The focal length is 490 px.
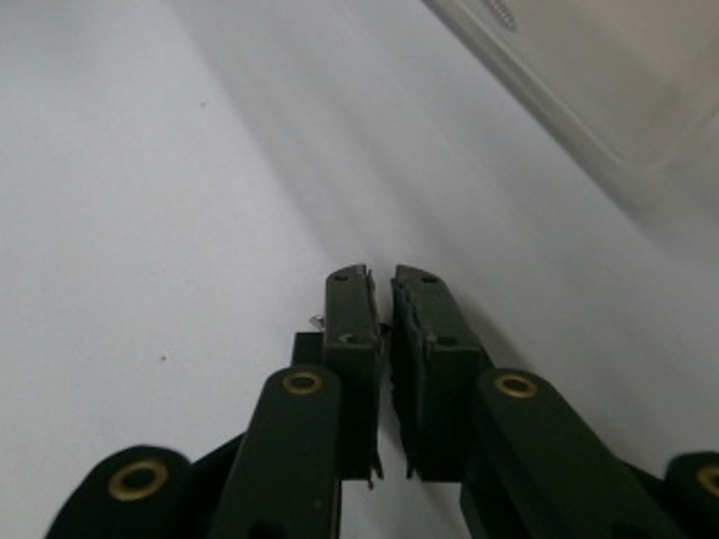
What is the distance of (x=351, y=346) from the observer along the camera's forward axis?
0.073m

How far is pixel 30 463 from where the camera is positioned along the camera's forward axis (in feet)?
0.361

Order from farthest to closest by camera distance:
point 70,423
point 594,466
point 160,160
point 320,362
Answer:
point 160,160, point 70,423, point 320,362, point 594,466

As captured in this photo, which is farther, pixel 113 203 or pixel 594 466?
pixel 113 203

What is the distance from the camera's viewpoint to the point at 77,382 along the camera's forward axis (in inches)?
4.55

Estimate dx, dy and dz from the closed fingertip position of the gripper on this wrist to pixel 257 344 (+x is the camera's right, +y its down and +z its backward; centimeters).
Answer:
(-2.7, 1.1, -0.3)

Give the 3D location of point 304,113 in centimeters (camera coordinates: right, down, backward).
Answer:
(-1.5, -4.4, -13.6)

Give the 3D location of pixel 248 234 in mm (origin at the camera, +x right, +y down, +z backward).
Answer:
(-29, -9, -125)

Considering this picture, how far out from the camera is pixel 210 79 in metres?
0.142

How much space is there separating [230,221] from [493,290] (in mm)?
68

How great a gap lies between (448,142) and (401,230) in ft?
0.091

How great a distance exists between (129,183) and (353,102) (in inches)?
2.62

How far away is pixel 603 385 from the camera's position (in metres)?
0.107

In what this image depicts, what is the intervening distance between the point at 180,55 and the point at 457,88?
0.084 metres

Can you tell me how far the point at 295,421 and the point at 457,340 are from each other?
27 mm

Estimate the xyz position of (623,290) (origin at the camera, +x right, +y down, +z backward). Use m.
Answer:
(0.059, 0.005, -0.113)

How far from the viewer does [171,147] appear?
0.445 feet

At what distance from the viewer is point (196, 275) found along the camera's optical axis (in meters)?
0.122

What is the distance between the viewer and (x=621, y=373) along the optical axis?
0.108m

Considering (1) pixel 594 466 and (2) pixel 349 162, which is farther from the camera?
(2) pixel 349 162

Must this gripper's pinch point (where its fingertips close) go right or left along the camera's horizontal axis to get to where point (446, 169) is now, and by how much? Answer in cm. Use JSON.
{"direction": "right", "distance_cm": 2.0}

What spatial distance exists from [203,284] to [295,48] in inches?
2.97

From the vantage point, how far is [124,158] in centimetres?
13.6

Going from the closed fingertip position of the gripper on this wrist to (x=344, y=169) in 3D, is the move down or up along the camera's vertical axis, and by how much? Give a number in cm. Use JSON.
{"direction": "up", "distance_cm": 3.3}

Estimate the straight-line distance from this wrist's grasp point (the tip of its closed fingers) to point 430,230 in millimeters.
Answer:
24

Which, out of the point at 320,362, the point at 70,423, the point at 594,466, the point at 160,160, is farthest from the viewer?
the point at 160,160

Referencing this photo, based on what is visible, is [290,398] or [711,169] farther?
[711,169]
